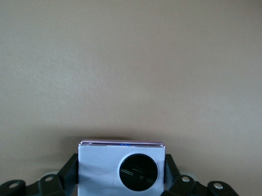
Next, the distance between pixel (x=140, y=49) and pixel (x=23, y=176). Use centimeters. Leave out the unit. 17.4
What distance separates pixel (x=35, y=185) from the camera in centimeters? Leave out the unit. 10.9
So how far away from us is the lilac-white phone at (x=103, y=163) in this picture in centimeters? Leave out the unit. 13.0
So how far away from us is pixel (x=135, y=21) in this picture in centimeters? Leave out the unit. 18.0
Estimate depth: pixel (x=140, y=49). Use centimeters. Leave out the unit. 17.9
